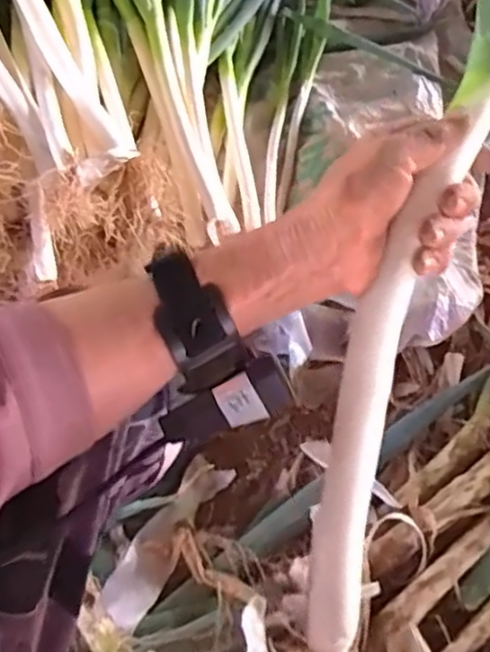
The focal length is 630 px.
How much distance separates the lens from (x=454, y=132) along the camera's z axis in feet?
1.077

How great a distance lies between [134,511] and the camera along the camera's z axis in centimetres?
74.2

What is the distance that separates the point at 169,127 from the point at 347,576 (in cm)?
68.0

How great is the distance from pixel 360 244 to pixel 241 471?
512 mm

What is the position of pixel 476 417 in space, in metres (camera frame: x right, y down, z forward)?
(0.278, 0.099, 0.777)

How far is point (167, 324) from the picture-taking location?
328 millimetres

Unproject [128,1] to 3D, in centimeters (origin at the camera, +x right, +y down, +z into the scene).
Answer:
(-17.1, -47.5, 84.8)

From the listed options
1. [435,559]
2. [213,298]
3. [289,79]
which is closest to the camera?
[213,298]

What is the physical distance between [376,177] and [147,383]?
160mm

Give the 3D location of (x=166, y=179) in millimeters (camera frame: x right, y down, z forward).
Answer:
(-103, -202, 824)

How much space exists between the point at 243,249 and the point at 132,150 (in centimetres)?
50.0

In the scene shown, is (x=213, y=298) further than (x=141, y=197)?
No

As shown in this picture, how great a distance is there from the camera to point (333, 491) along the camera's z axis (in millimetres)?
365

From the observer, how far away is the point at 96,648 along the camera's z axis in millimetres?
655

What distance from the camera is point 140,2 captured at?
84.5 centimetres

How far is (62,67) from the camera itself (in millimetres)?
787

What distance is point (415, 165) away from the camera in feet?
1.081

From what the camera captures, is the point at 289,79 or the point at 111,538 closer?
the point at 111,538

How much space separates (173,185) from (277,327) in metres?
0.234

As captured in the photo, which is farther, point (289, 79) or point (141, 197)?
point (289, 79)

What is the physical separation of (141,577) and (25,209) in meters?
0.409

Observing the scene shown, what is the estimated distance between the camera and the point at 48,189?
0.701 metres

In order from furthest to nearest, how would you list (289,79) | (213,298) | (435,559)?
(289,79) > (435,559) > (213,298)
